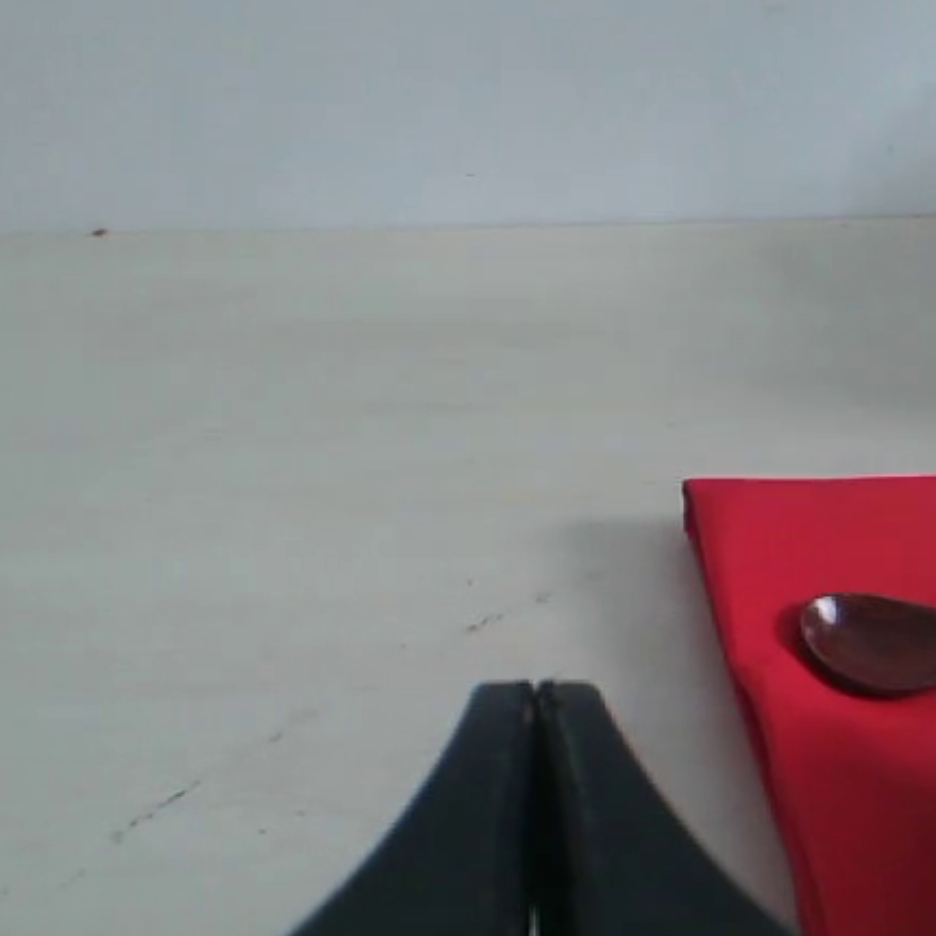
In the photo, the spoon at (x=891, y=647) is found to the right of the gripper.
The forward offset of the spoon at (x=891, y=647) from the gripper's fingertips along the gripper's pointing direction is twenty-one centimetres.
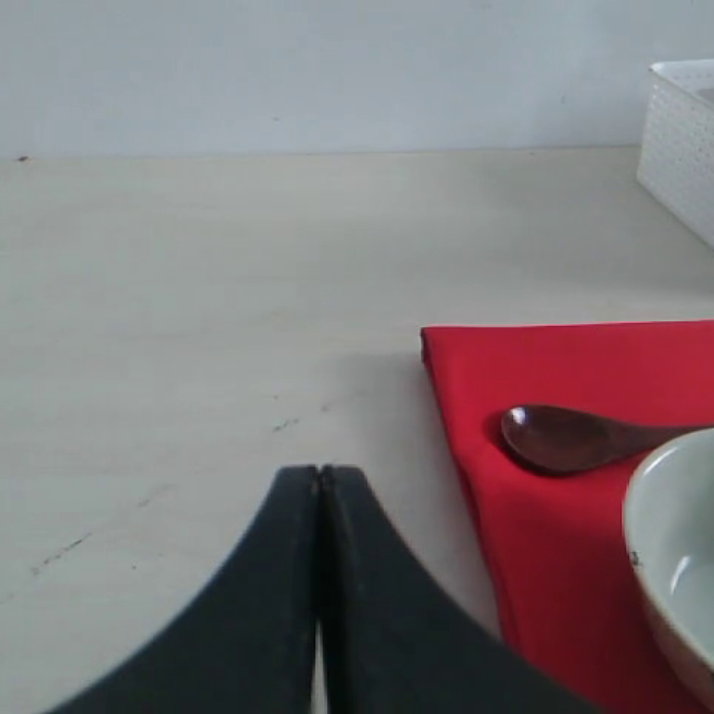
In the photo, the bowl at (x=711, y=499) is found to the right of the gripper.
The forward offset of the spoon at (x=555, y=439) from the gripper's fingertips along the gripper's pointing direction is twenty-one centimetres.
